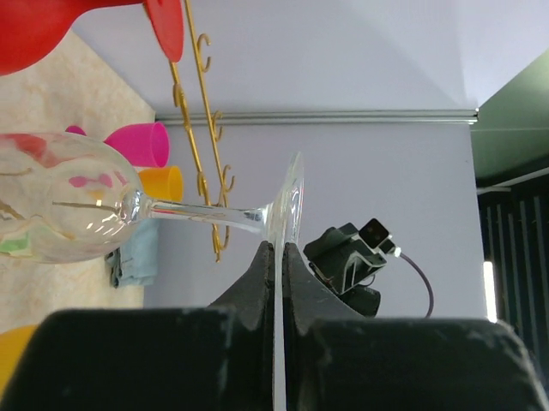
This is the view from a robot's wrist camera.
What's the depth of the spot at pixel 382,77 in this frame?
0.808 metres.

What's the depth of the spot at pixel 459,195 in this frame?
0.952 metres.

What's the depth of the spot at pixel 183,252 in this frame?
0.950 metres.

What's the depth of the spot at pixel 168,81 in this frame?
0.819 metres.

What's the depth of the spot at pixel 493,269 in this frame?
2.812 metres.

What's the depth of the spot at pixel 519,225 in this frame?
2.483 metres.

